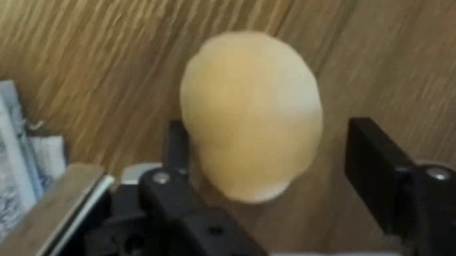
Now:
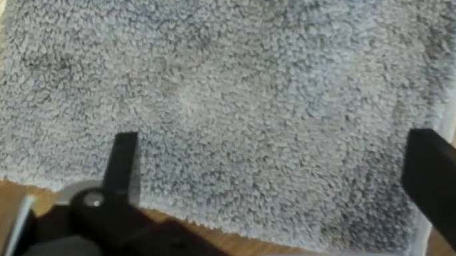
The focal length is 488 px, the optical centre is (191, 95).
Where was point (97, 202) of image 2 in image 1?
on the gripper
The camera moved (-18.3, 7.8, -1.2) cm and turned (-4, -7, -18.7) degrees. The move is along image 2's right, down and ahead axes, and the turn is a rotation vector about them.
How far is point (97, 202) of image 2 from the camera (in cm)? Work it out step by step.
In image 1: it moves with the camera, so can't triangulate
Estimated depth ~ 11.5 cm
